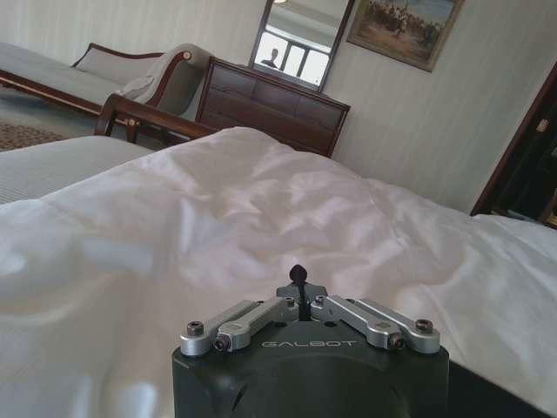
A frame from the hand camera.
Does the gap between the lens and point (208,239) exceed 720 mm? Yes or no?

No.

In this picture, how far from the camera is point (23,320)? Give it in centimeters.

Approximately 19.2 cm.

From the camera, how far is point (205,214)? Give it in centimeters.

Approximately 41.7 cm.

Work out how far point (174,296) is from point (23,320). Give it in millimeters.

Approximately 135 mm.

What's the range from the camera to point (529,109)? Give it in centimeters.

Approximately 300.1 cm.

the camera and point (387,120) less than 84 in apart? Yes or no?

No.

